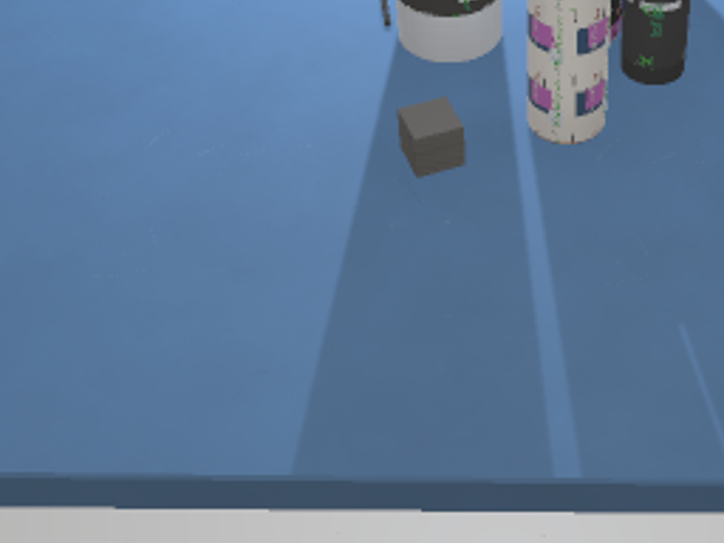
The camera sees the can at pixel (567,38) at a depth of 86.1 centimetres.
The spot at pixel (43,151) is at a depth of 96.6 centimetres.
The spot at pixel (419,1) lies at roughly 97.1 centimetres from the camera.
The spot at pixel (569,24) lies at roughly 85.3 centimetres from the camera.
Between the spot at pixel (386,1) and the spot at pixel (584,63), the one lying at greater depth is the spot at pixel (386,1).
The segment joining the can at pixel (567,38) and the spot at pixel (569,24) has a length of 1.1 centimetres.
